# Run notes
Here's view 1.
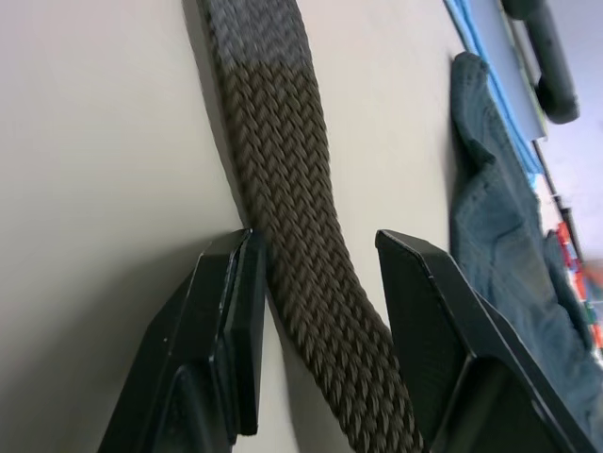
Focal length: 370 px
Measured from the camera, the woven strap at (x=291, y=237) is 10.3 centimetres away.
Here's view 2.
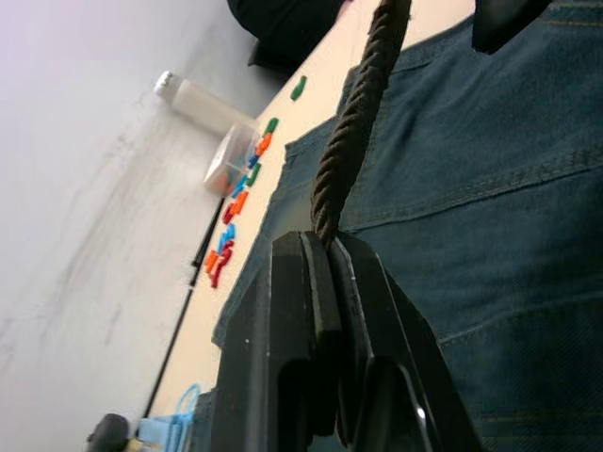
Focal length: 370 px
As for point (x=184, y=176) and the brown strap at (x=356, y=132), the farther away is point (x=184, y=176).
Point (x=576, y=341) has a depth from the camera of 12.6 centimetres.
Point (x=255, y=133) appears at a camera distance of 76.8 centimetres.
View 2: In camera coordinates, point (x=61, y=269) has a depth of 61.0 centimetres.
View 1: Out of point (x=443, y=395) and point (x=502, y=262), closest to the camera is point (x=443, y=395).
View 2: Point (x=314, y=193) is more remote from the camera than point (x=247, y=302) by 2.8 centimetres.
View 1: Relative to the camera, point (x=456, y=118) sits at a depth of 27.7 centimetres.
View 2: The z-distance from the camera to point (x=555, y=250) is 14.6 centimetres.
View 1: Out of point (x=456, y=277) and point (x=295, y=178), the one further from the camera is point (x=295, y=178).
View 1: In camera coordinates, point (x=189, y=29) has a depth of 10.9 centimetres.
